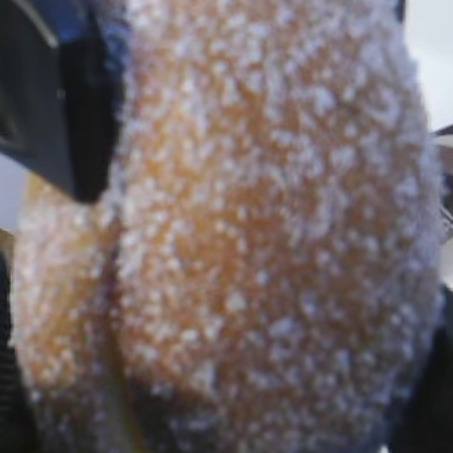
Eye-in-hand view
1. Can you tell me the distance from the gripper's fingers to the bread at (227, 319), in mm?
46 millimetres.
